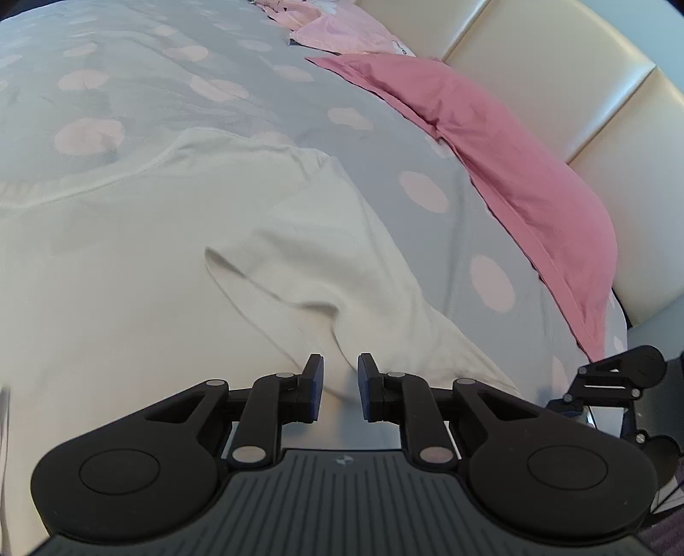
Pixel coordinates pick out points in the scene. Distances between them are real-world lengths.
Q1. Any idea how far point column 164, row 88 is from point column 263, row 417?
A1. approx. 0.374 m

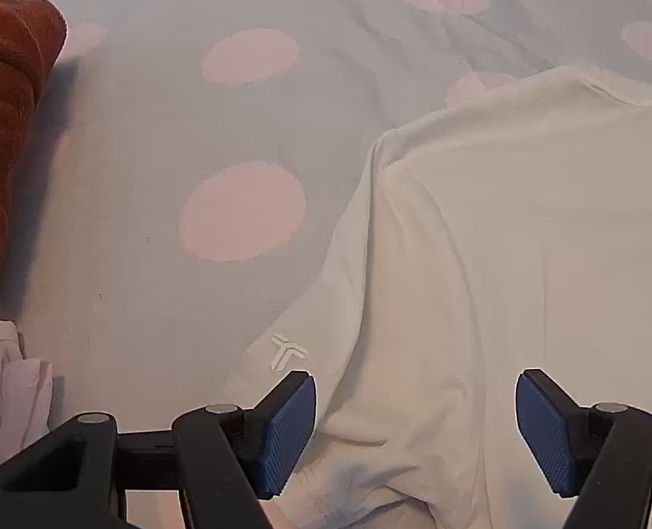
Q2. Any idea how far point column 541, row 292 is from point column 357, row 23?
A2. approx. 0.269 m

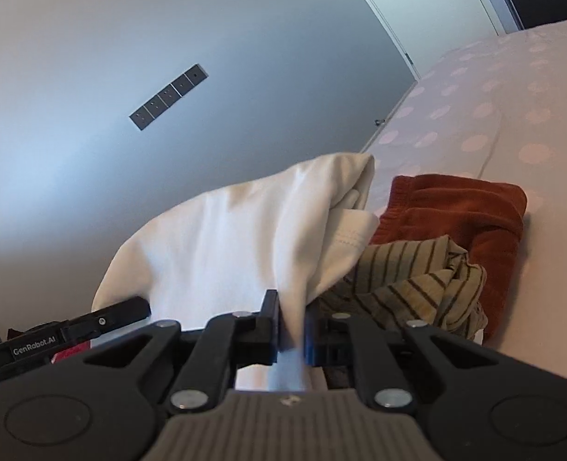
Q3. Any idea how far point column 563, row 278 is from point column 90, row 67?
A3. approx. 1.791 m

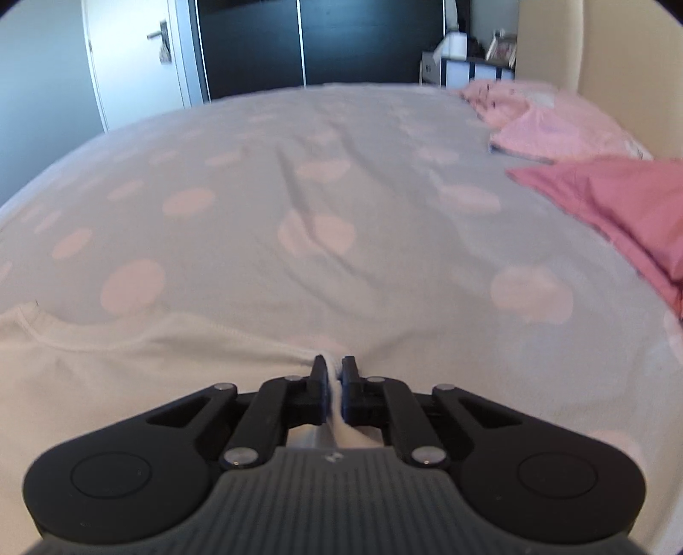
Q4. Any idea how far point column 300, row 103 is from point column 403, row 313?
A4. approx. 0.800 m

